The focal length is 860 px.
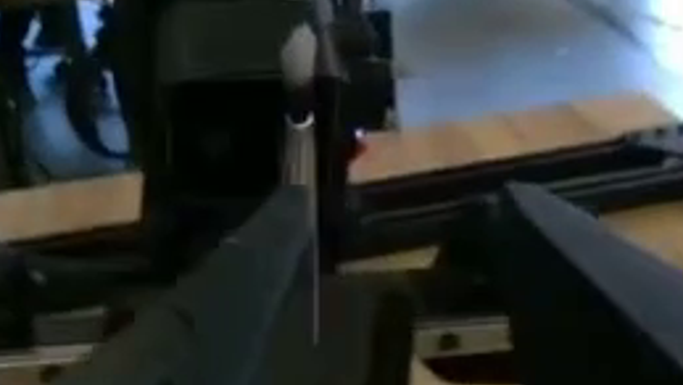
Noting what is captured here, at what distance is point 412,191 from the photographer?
0.649m

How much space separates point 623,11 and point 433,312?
10.647 feet

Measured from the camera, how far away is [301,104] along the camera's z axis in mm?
215

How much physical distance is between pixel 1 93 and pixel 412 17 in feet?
6.876

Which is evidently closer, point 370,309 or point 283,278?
point 283,278

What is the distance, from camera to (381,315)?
206 millimetres

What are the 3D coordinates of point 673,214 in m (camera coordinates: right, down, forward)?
(0.238, 0.015, 0.621)

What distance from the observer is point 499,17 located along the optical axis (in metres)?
3.280

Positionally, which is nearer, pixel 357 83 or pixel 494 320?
pixel 357 83

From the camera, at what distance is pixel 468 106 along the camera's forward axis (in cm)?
263.0

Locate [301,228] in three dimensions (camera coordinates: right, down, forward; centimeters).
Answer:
(-0.4, 0.4, 9.3)

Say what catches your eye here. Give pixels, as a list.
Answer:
- brush [312,236]

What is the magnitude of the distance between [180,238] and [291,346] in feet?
0.538

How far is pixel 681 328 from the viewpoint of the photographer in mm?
71

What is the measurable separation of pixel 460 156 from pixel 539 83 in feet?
7.013

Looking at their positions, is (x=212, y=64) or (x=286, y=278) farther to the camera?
(x=212, y=64)

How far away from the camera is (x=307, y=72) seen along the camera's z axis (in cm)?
20.9

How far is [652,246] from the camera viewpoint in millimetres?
592
